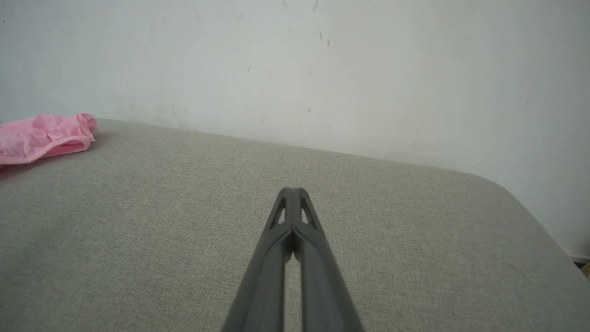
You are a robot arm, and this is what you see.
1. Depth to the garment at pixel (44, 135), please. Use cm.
38.7 cm
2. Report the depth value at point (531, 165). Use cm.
52.5 cm
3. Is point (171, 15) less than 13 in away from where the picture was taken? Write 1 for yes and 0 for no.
0
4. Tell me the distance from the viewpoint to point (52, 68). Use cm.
65.8 cm
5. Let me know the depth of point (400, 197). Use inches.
14.0 in
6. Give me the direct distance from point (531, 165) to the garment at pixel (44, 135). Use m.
1.032 m
